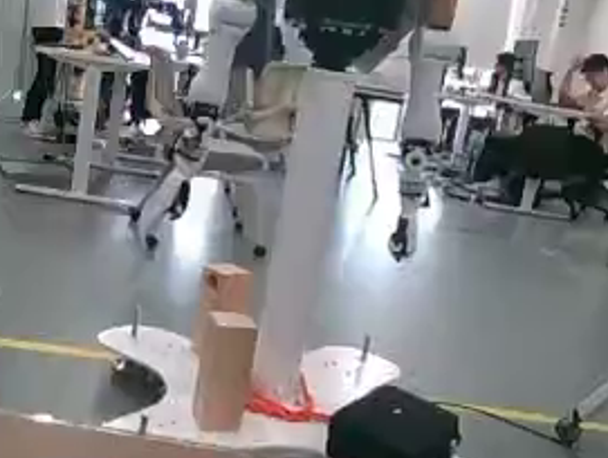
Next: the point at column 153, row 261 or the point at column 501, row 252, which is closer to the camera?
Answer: point at column 153, row 261
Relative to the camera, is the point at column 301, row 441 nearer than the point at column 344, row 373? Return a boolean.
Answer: True
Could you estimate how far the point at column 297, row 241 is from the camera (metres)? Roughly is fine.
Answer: 2.1
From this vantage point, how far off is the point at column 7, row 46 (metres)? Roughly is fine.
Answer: 7.6
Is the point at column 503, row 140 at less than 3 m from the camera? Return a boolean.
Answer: False
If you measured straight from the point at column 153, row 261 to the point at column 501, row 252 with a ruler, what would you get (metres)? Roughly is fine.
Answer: 2.2
